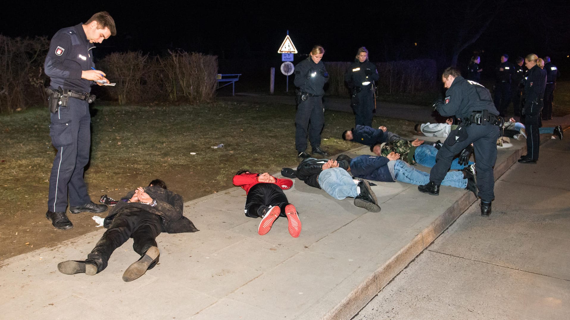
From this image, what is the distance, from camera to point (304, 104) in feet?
27.4

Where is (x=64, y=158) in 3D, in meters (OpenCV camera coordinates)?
(-2.22, -0.01, 4.88)

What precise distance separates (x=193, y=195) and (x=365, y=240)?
8.15 feet

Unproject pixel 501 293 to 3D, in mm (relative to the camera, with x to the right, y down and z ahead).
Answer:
(1791, 1110, 4020)

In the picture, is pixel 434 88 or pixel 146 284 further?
pixel 434 88

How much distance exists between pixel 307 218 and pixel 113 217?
199 cm

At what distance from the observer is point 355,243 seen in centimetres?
459

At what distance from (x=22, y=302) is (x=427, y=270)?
3344mm

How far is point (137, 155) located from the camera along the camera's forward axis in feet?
26.9

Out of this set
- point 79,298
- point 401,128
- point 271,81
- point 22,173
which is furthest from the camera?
point 271,81

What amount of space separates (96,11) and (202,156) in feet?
95.9

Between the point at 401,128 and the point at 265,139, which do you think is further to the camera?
the point at 401,128

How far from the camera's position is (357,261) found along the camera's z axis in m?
4.18

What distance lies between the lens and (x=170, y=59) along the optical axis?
16000mm

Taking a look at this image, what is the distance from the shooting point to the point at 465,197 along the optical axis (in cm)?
638

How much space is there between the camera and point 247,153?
340 inches

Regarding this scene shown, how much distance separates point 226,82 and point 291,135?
17061mm

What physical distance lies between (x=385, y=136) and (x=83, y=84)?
5.61 m

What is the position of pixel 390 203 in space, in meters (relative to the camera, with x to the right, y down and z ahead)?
(1.29, 0.53, 5.90)

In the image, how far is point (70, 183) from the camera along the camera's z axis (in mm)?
5172

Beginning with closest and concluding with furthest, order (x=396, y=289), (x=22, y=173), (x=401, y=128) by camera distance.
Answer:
(x=396, y=289) < (x=22, y=173) < (x=401, y=128)

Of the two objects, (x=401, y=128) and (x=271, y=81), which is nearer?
(x=401, y=128)

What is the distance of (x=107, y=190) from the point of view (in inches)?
245
